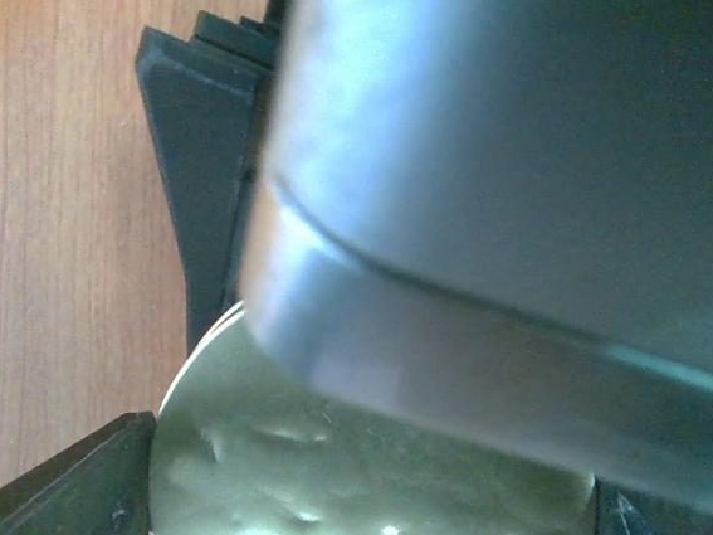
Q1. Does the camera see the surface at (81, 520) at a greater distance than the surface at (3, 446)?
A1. no

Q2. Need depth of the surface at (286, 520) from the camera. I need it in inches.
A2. 3.5 inches

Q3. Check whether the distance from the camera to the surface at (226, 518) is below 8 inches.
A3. yes

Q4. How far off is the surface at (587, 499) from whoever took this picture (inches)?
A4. 3.4 inches

